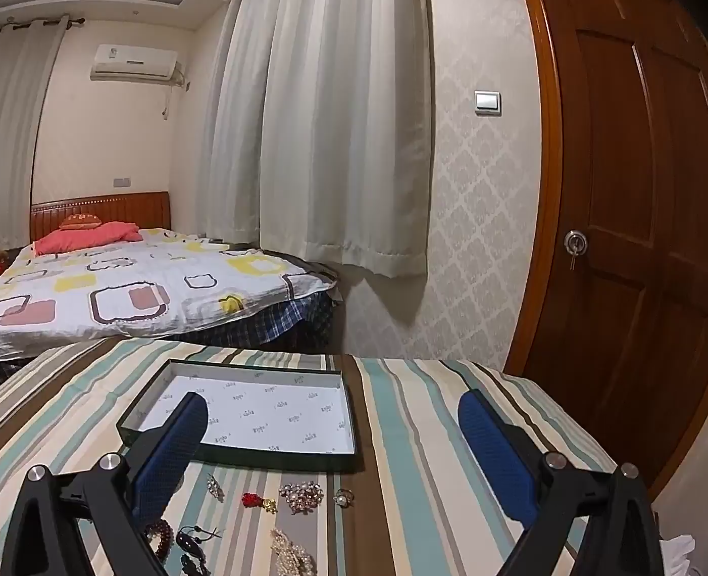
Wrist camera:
Query: Work out how far point (311, 329) is from point (364, 246). Measure in cm. Just the number.
Result: 41.1
Query: Which sits closer to the camera, point (222, 93) or point (166, 85), in this frame?
Result: point (222, 93)
Query: Tell me the distance from the camera to point (364, 246). Measure in cm. Just the number.
Result: 110.5
Query: Depth reading at point (353, 220) in cm? Just the number.
Result: 113.0
